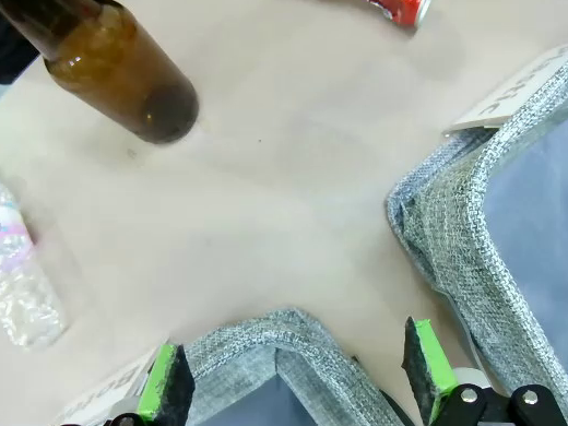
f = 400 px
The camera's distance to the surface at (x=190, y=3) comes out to 29.2 cm.
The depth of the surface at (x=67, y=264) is 27.4 cm.
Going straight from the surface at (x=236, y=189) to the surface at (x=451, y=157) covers 14.2 cm.
